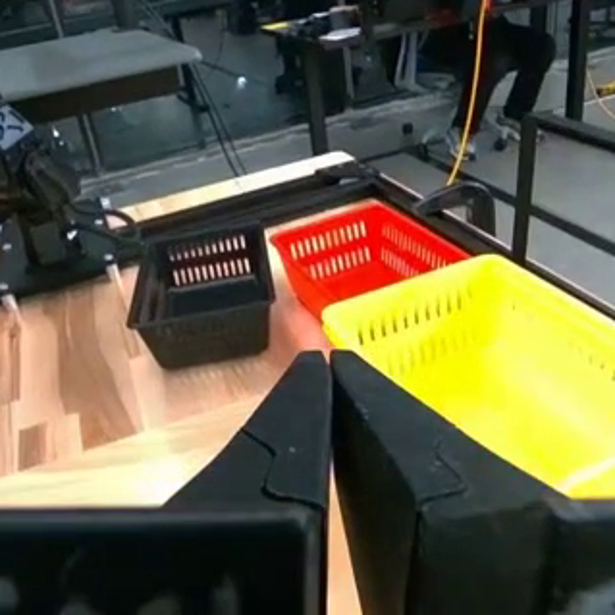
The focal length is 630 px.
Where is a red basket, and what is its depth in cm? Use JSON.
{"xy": [357, 251], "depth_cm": 58.5}
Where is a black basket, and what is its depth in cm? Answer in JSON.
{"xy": [197, 267], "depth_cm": 61.2}
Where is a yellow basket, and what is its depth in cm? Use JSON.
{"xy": [550, 382], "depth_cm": 34.0}
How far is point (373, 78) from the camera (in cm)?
353.8
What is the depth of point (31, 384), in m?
0.508
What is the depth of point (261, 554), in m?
0.035
